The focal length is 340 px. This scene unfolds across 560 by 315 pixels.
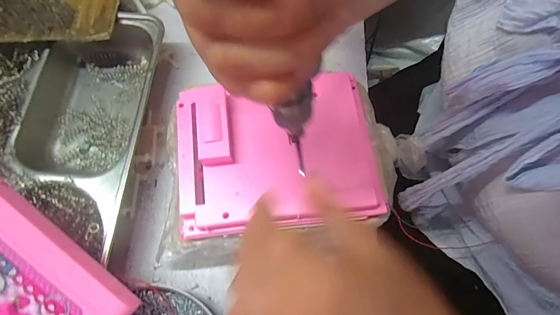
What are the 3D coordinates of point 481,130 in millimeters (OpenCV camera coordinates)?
(150, -20, 251)

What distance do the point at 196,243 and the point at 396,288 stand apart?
161 mm

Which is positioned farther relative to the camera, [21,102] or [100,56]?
[100,56]

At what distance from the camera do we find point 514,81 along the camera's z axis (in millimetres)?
199

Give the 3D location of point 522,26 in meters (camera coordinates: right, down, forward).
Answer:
(0.155, -0.084, 0.216)

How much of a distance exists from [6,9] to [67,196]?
206 millimetres

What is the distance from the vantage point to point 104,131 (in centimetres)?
32.7

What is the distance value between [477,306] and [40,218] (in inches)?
16.95

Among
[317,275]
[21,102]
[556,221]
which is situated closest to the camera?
[317,275]

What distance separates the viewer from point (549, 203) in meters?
0.209

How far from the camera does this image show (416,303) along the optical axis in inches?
6.53

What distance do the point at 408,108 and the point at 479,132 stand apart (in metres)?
0.251

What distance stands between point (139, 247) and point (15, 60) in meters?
0.219

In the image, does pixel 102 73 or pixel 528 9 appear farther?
pixel 102 73

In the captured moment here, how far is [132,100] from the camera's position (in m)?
0.342

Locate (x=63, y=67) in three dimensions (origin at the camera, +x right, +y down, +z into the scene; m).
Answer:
(-0.225, -0.094, 0.351)

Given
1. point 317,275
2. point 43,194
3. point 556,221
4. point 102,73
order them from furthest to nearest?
point 102,73
point 43,194
point 556,221
point 317,275

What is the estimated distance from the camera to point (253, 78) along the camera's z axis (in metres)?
0.129

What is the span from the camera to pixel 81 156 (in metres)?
0.318

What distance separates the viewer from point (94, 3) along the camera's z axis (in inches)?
12.99

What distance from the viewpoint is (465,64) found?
0.261 m

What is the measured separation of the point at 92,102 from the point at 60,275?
188mm
